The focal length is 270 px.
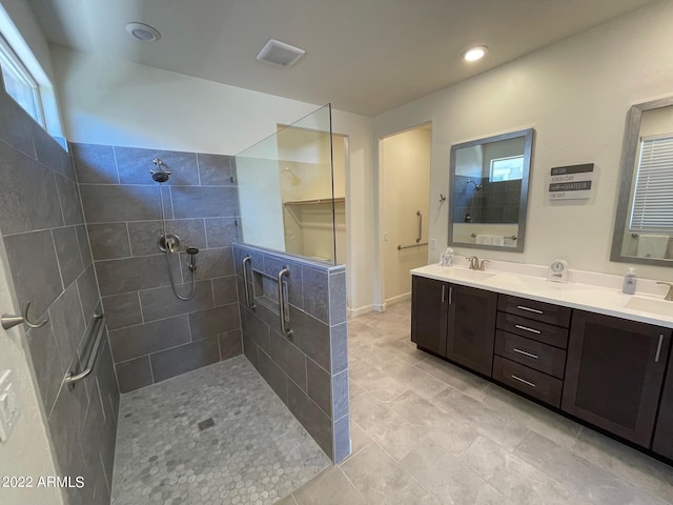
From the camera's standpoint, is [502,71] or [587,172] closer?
[587,172]

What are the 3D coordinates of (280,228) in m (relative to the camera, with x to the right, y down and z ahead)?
(-0.53, -0.22, 2.48)

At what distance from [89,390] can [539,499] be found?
238 cm

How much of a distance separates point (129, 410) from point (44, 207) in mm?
1695

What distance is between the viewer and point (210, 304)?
2633mm

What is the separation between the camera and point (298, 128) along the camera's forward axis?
2.18m

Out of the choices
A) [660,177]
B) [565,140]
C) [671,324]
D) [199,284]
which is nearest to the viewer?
[671,324]

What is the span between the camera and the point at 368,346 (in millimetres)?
2922

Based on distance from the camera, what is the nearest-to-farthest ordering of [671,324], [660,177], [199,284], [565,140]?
[671,324] → [660,177] → [565,140] → [199,284]

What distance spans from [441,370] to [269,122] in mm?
2985

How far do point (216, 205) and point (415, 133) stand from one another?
3.07 metres

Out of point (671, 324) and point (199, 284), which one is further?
point (199, 284)

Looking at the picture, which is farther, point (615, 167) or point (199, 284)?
point (199, 284)

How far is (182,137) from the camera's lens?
2.36 m

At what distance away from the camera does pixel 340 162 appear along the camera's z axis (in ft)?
11.4

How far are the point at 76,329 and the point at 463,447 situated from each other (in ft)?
7.50

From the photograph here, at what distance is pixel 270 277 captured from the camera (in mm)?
2072

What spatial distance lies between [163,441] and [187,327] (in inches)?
37.8

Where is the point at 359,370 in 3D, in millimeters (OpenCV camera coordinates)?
(212, 1109, 2492)

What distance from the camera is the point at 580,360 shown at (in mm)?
1693

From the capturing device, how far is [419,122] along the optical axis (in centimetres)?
302

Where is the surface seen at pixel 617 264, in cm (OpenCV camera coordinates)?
(200, 9, 189)

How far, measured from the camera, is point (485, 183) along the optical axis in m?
2.56
